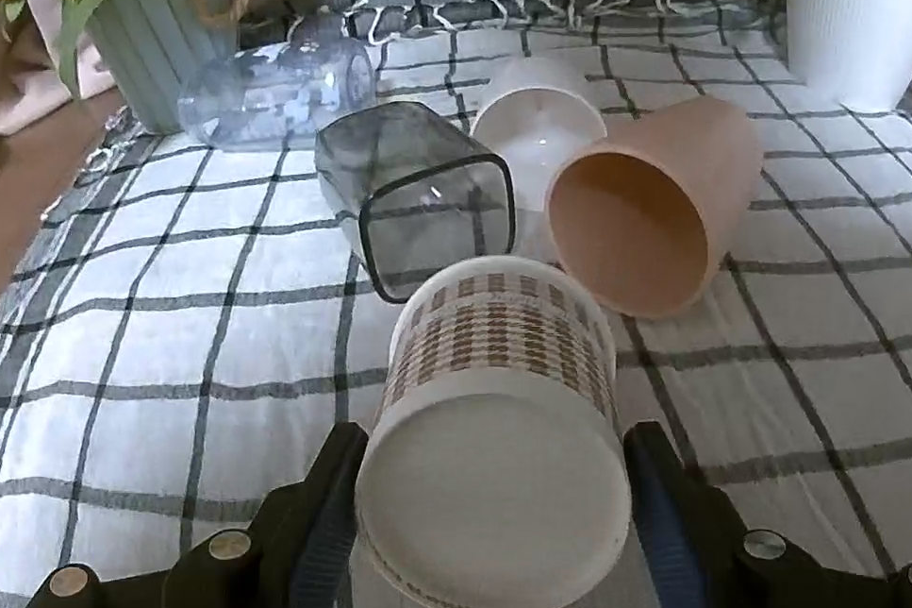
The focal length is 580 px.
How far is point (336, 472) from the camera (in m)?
0.10
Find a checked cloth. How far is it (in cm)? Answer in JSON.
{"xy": [184, 329], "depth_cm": 24.4}
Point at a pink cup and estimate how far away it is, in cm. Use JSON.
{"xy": [645, 211], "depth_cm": 24.4}
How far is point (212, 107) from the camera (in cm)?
33.4
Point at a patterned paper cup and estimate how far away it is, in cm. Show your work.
Pixel: (493, 504)
Endpoints: (380, 409), (624, 471)
Apparent size = sqrt((624 - 380)^2 + (471 - 409)^2) = 252 px
Physical size: about 4.3 cm
Distance from the camera = focal length * physical size / apparent size = 580 * 4.3 / 252 = 9.9 cm
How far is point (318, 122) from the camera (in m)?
0.36
